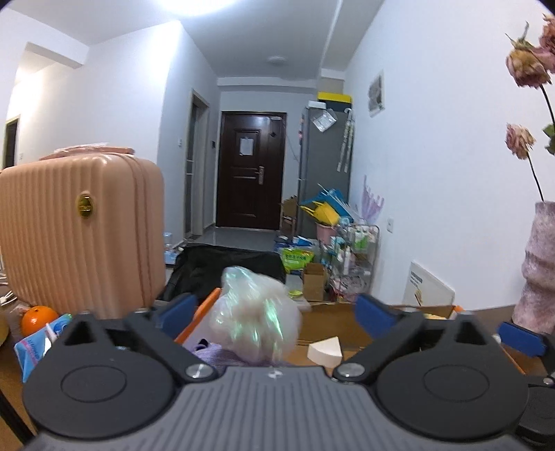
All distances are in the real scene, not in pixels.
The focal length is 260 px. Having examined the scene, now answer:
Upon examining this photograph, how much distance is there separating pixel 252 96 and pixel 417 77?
353.3 cm

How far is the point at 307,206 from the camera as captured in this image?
8.678ft

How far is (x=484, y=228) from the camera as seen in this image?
0.703m

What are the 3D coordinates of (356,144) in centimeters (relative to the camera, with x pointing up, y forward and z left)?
(90.3, 250.1, -82.5)

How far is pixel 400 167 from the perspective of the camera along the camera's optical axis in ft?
4.813

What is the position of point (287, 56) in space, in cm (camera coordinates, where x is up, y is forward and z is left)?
(241.4, 297.9, -15.0)

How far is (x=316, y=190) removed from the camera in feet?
9.038

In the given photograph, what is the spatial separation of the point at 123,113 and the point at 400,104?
2537 mm

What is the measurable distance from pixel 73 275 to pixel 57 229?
0.198 feet

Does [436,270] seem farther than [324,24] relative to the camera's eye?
No

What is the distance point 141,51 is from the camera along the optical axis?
2.012m

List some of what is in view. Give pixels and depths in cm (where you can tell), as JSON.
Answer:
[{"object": "iridescent plastic ball", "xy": [255, 320]}, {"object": "blue tissue pack", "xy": [37, 343]}, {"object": "cardboard box", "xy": [326, 324], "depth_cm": 30.8}, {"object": "pink suitcase", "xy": [80, 232], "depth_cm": 23.6}, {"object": "white foam wedge", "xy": [324, 351], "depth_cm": 27.5}]

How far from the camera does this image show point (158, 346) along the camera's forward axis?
0.068m

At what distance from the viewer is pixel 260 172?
4.418m

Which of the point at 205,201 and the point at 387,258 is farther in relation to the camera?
the point at 205,201

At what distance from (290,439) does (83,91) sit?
11.444 ft

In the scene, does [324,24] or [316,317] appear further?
[324,24]

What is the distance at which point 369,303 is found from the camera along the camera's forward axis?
0.123 meters
